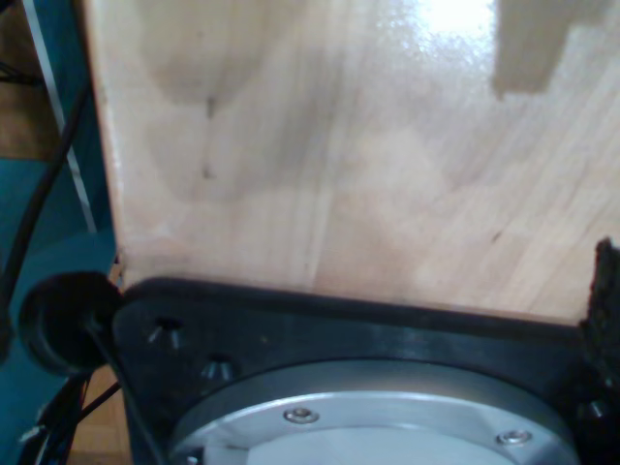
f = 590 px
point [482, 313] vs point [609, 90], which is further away Point [482, 313]
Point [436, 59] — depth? 9.0 centimeters
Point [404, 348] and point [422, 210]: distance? 3.7 centimeters
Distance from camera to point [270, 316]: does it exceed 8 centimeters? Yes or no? Yes
